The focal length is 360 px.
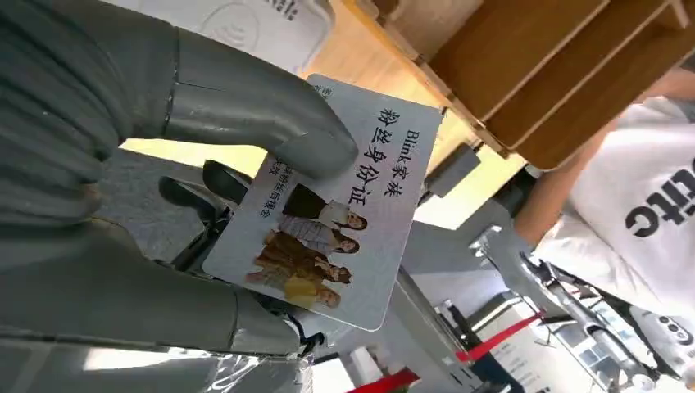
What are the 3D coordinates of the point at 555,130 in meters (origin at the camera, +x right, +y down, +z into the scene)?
(0.121, -0.040, 0.206)

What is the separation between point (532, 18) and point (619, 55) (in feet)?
0.177

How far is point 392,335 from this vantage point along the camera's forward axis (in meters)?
1.320

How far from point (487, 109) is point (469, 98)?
15mm

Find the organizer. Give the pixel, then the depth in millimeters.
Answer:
(565, 66), 185 millimeters

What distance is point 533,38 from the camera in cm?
17.8

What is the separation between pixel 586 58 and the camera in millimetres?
179

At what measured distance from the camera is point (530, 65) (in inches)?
6.93

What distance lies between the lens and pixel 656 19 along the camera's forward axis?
7.09 inches

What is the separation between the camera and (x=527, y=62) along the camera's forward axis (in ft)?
0.582

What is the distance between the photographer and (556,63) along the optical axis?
0.619 ft

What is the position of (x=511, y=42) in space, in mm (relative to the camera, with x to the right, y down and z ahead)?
(88, -84, 188)

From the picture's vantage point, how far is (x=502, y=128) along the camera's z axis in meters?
0.203

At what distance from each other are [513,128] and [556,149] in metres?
0.031

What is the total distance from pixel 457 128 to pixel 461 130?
0.033ft

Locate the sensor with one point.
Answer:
(245, 20)
